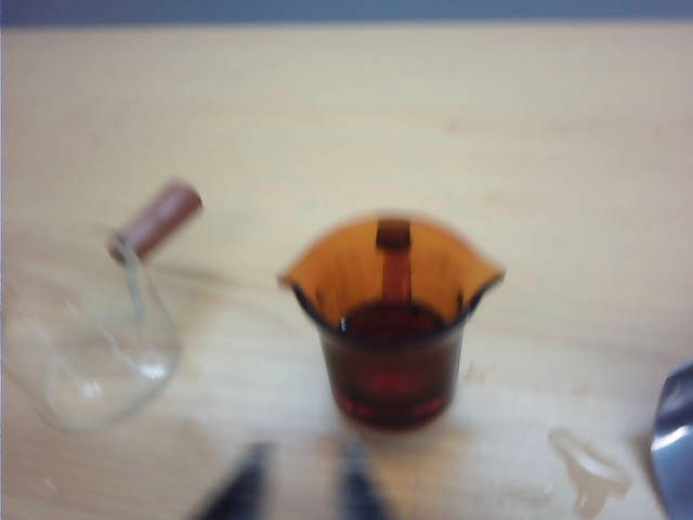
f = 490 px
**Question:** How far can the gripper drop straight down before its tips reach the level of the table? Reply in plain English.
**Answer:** The tool tip's height over the table is 7.8 cm.

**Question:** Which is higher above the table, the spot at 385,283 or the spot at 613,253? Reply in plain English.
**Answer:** The one that's higher is the spot at 385,283.

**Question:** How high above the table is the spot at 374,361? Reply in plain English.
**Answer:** Measured up from the table, the spot at 374,361 is at 4.6 cm.

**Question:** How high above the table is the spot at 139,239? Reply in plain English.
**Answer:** Measured up from the table, the spot at 139,239 is at 4.1 cm.

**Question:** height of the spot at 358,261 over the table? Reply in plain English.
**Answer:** Relative to the table, the height of the spot at 358,261 is 4.7 cm.

